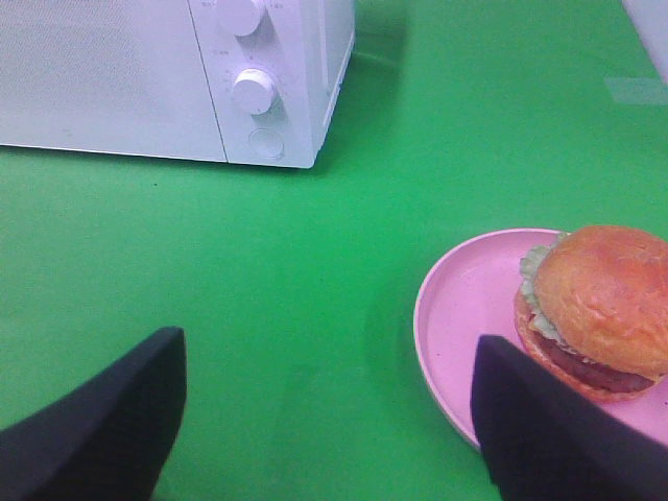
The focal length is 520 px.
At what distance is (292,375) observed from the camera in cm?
39.3

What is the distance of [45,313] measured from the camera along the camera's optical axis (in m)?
0.448

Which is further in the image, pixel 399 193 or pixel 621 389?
pixel 399 193

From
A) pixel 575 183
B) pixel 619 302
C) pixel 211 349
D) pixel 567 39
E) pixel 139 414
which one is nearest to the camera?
pixel 139 414

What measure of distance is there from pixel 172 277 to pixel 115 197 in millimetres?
132

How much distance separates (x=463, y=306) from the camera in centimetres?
42.0

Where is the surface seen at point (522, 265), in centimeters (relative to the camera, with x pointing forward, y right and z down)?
(37.0, 13.2, 2.4)

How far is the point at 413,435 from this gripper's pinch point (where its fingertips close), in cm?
26.6

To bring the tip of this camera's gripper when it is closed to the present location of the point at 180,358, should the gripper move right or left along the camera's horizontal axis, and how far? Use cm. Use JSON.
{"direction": "left", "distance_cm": 3.4}

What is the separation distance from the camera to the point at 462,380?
0.376 metres

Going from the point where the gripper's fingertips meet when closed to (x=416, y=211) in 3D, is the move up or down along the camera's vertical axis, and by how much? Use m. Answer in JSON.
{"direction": "up", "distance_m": 0.050}

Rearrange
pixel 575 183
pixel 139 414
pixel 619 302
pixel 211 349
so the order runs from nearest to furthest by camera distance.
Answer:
pixel 139 414 → pixel 619 302 → pixel 211 349 → pixel 575 183

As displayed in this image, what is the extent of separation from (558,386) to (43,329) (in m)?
0.446

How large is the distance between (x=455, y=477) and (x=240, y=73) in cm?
35.6

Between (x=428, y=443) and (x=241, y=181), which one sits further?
(x=241, y=181)

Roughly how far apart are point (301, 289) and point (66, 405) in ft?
1.193

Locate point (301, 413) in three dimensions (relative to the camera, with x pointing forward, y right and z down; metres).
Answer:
(0.373, -0.024, 0.130)

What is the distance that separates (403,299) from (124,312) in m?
0.234

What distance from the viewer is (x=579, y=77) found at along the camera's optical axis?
24.88 inches

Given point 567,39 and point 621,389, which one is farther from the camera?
point 567,39

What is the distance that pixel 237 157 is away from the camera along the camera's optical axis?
0.529m

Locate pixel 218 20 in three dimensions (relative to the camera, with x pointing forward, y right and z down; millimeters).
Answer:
(411, -91, -165)

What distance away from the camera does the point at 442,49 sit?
27.36 inches

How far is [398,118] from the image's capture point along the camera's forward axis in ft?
1.965

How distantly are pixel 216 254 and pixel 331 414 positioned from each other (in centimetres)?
18.6

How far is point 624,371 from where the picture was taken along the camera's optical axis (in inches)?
12.04

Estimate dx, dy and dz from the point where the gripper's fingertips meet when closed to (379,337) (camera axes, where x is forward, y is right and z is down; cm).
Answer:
(28.9, 3.5, 5.2)
